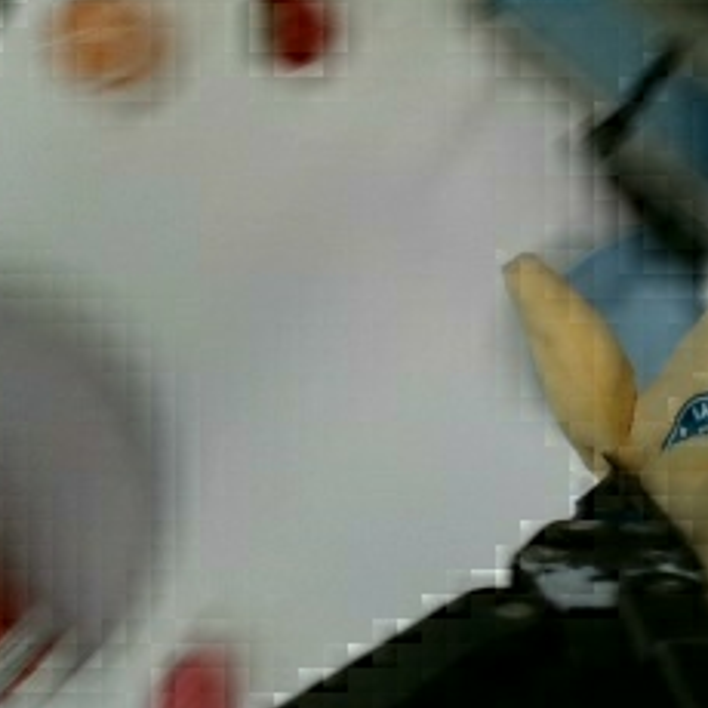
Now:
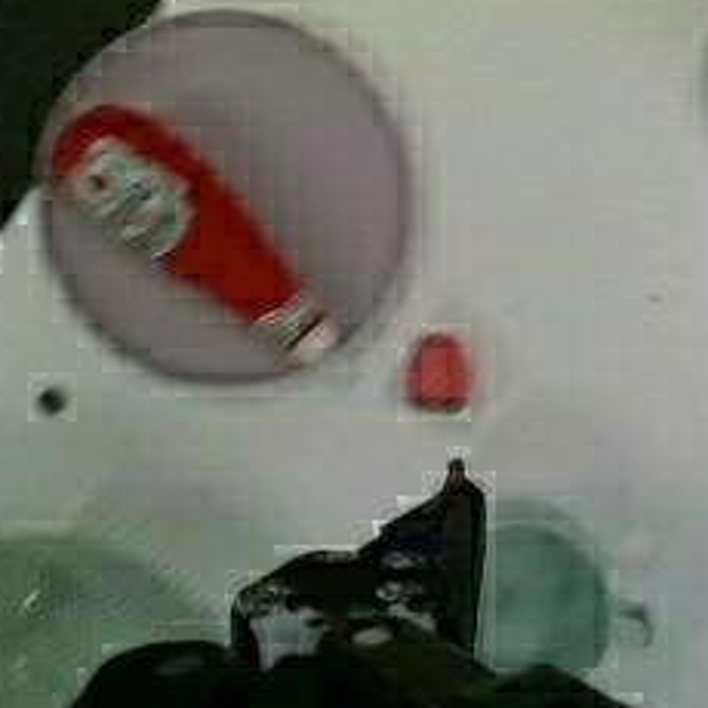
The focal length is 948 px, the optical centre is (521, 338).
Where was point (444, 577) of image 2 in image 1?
on the gripper
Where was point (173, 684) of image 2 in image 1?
on the gripper
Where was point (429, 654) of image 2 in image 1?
on the gripper
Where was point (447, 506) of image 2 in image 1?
on the gripper
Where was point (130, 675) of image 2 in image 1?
on the gripper
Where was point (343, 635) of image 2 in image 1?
on the gripper
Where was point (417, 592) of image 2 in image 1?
on the gripper
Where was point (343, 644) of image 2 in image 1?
on the gripper
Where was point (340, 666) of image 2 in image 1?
on the gripper
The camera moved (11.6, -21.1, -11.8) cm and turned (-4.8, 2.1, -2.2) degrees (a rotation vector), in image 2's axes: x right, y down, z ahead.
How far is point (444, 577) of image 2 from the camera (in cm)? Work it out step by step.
Match in image 1: it moves with the camera, so can't triangulate
Depth ≈ 11.9 cm
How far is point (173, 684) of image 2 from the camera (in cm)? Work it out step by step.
Match in image 1: it moves with the camera, so can't triangulate
Depth ≈ 9.3 cm
